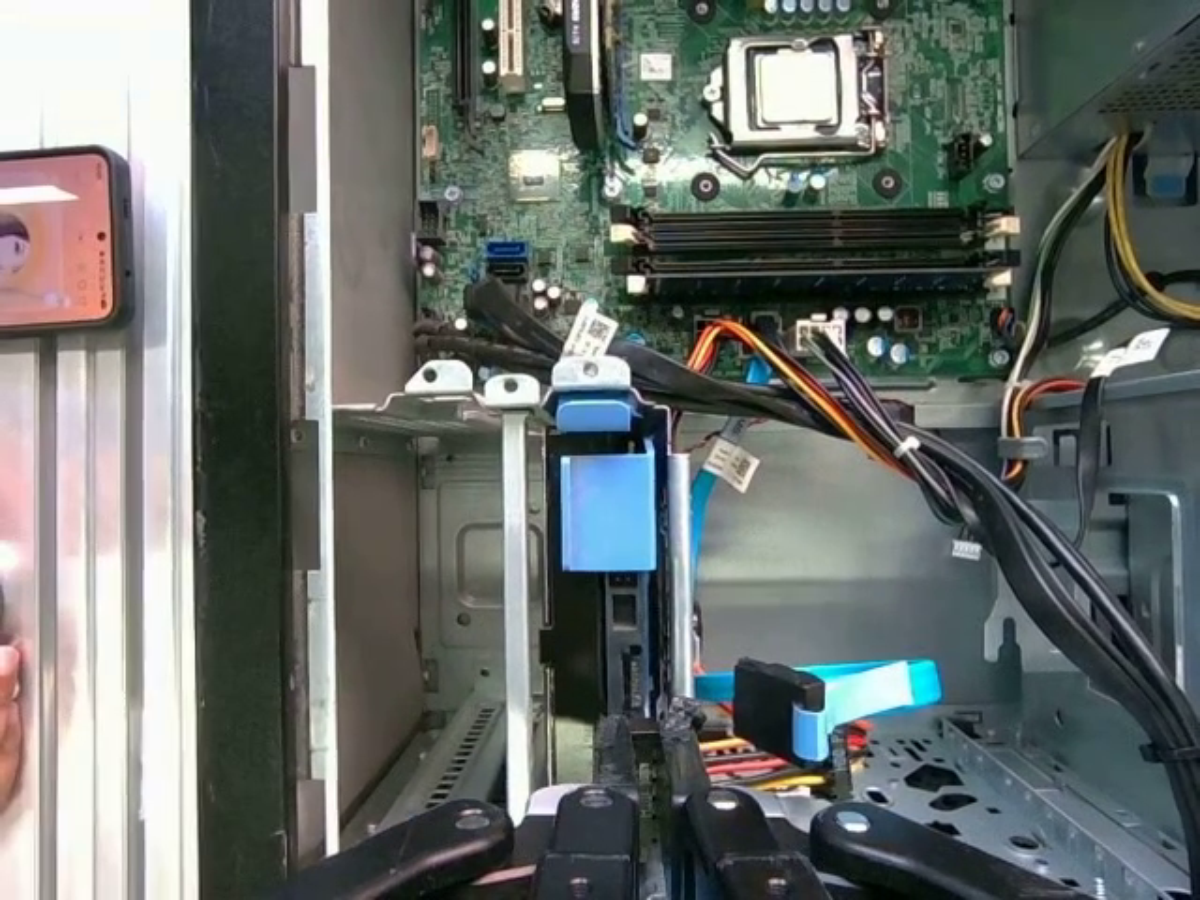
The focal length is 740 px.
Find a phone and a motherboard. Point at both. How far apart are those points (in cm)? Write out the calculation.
Phone: pixel (64, 197), depth: about 31.6 cm
Motherboard: pixel (784, 167), depth: about 30.3 cm
Offset across the image: about 30.7 cm
Depth offset = 31.6 - 30.3 = 1.3 cm
Distance = sqrt(offset across the image^2 + depth offset^2) = sqrt(30.7^2 + 1.3^2) = 30.7 cm
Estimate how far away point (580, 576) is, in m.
0.170
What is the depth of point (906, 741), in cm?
30.3
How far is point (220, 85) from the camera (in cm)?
15.1
